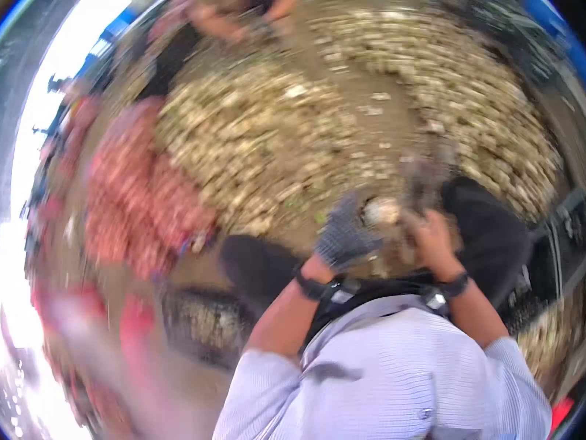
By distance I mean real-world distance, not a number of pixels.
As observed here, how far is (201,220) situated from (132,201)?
0.35 metres

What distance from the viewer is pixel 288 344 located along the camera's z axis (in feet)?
1.13

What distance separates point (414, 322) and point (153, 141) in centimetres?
97.3

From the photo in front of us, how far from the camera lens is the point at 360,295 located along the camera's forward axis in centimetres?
45.0

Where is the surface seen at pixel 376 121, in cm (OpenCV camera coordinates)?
(32.1, -38.2, 76.9)

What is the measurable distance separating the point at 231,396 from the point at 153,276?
94.1cm

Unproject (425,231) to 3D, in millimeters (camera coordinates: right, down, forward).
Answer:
(213, 17, 315)

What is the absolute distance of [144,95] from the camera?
3.007ft

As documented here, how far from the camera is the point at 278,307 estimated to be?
340mm

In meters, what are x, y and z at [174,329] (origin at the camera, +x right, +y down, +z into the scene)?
(-0.575, 0.527, 0.886)

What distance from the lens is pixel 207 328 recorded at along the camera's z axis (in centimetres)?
85.4

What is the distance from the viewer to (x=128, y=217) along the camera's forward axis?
2.704 feet

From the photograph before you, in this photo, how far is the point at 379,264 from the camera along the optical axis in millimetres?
751

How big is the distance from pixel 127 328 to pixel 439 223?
166.4cm

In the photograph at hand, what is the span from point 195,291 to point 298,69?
3.585 ft

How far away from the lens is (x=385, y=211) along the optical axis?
31.7 cm

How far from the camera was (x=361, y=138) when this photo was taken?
31.12 inches

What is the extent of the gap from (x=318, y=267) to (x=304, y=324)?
4.53 inches
